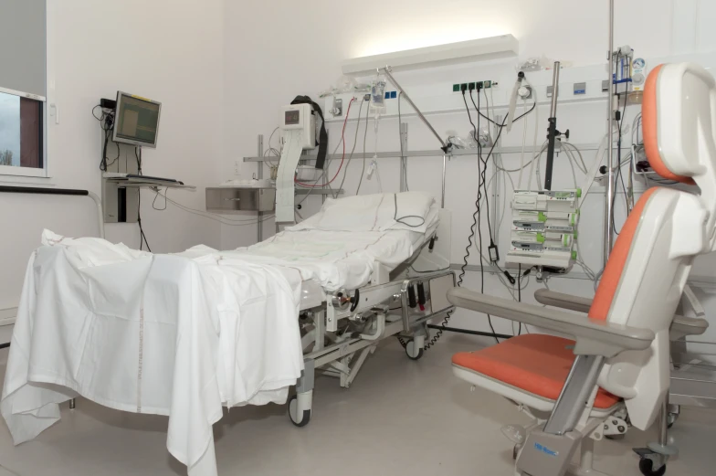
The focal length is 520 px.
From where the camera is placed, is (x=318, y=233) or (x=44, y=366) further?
(x=318, y=233)

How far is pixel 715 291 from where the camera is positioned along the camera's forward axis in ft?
11.1

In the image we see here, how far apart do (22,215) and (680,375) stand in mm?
3995

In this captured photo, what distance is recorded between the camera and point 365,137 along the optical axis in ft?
15.2

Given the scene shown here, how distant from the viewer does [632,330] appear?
129 centimetres

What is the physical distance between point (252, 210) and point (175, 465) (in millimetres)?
2767

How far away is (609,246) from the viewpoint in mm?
3201

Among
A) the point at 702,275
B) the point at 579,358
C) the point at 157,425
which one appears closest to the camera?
the point at 579,358

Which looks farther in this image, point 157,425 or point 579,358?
point 157,425

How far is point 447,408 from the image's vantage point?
106 inches

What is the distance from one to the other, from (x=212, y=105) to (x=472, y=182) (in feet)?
9.24

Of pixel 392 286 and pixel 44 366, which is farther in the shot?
pixel 392 286

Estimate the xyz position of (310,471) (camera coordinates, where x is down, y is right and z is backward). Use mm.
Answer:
(903, -185, -2014)

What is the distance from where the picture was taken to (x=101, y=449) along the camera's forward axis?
215 cm

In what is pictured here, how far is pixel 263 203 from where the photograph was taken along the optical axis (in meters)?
4.54

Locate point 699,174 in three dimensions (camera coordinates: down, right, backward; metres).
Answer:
(-0.17, 0.92, -1.40)

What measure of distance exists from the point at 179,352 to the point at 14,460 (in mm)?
1023

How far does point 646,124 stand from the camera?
137 centimetres

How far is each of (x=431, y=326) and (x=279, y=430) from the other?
7.32 ft

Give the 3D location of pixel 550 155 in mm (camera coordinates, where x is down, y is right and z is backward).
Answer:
(-533, 1246, -3379)

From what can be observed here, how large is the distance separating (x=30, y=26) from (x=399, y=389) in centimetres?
354

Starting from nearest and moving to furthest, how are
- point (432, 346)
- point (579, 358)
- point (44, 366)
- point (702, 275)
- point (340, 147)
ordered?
point (579, 358)
point (44, 366)
point (702, 275)
point (432, 346)
point (340, 147)

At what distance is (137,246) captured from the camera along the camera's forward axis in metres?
4.54
